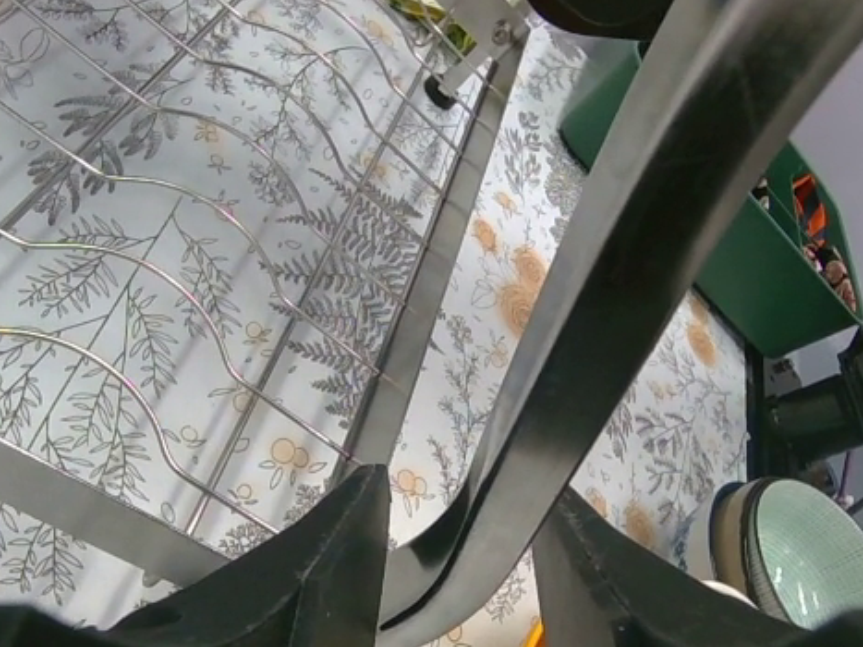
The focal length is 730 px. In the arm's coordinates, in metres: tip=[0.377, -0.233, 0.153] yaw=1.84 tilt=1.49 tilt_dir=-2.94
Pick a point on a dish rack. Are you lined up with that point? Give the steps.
Dish rack: pixel (180, 180)
Spot straight below the gripper: (193, 624)
Gap right in the picture ~ -0.048 m
Gap up in the picture ~ 0.173 m
Picture right, in the arm's axes = (cos(yaw), sin(yaw)) = (cos(1.84), sin(1.84)) = (-0.266, 0.964)
Picture up, in the arm's axes = (-sin(yaw), cos(yaw)) = (-0.964, -0.266)
Move = gap right * picture right + gap up * picture up = -0.048 * (-0.266, 0.964) + 0.173 * (-0.964, -0.266) = (-0.154, -0.092) m
Target = tip + move = (0.377, -0.233) + (-0.154, -0.092) = (0.223, -0.325) m
Length of the move = sqrt((-0.154)**2 + (-0.092)**2) = 0.179 m
Lined up (within 0.02 m)? 0.179 >= 0.02, so no
